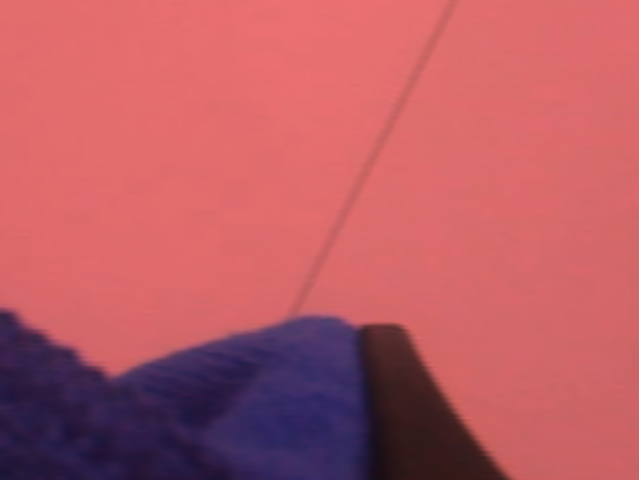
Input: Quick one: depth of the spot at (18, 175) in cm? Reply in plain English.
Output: Close to 73 cm.
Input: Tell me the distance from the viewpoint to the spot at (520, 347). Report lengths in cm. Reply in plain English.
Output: About 70 cm from the camera.
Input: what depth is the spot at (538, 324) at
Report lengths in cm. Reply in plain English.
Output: That's 69 cm.
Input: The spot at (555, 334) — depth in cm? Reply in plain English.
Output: Its depth is about 69 cm.
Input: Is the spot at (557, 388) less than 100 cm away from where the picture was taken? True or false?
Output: true
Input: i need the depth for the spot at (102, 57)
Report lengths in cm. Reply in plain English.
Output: 71 cm or so.
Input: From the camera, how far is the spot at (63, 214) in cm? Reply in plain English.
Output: Roughly 73 cm.
